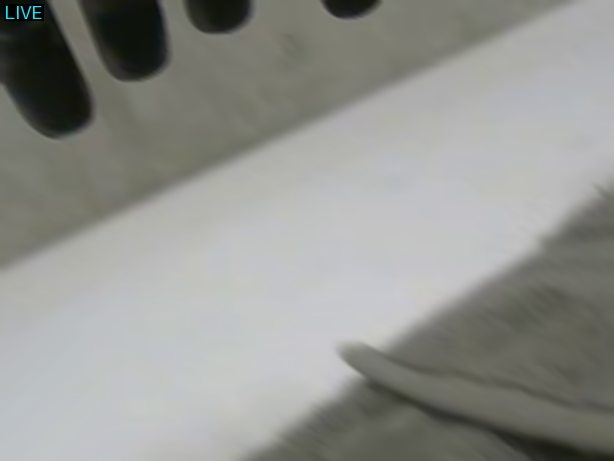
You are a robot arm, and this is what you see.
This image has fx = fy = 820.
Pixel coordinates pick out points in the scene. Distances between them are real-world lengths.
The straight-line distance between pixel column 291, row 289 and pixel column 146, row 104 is 28.5 cm.
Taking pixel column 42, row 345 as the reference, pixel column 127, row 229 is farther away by 14.1 cm.
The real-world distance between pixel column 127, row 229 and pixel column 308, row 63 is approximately 23.4 cm.
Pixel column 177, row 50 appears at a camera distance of 71.6 cm.
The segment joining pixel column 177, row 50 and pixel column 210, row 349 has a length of 33.9 cm.
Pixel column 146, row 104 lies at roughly 71.1 cm from the camera.
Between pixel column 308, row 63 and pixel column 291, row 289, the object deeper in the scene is pixel column 308, row 63.
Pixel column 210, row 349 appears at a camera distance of 46.2 cm.
